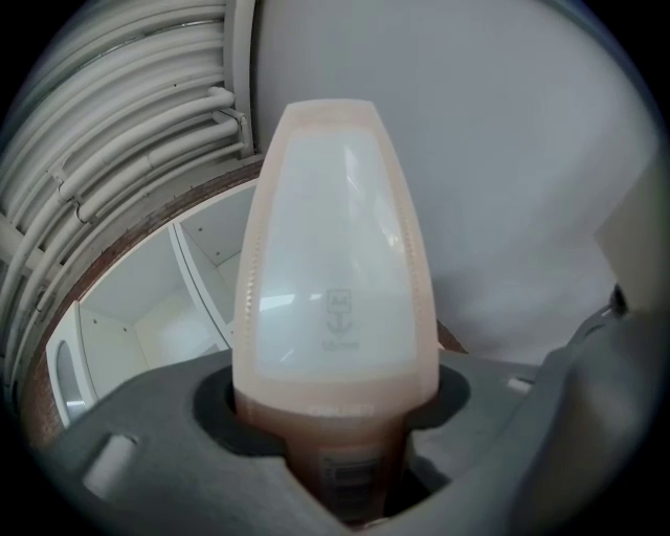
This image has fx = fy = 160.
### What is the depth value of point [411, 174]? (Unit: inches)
Point [411, 174] sits about 16.5 in away.

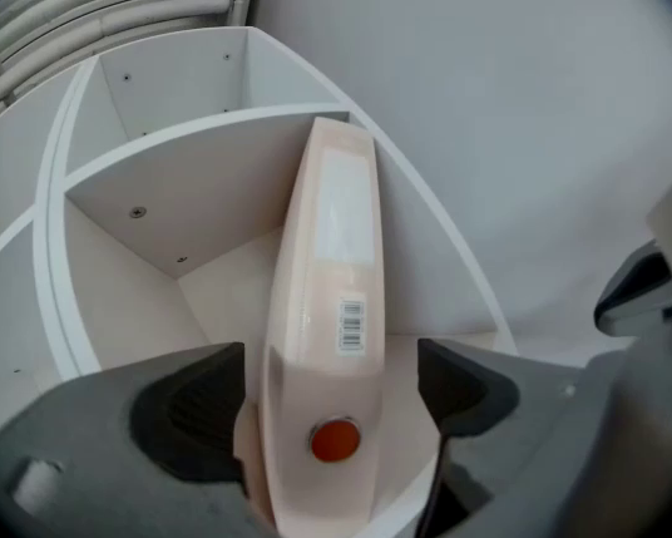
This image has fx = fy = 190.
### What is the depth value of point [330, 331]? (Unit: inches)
Point [330, 331] sits about 4.0 in away.

